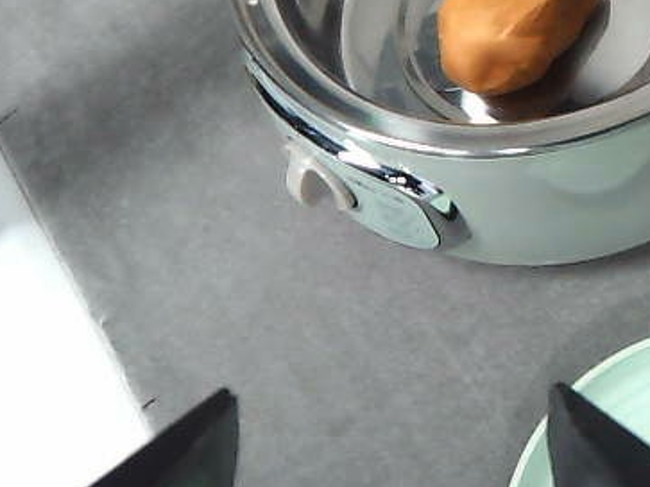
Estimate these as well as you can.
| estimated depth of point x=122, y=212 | 0.48 m |
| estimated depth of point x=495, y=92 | 0.35 m |
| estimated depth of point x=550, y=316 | 0.37 m |
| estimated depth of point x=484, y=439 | 0.37 m |
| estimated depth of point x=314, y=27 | 0.38 m |
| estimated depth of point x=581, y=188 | 0.28 m |
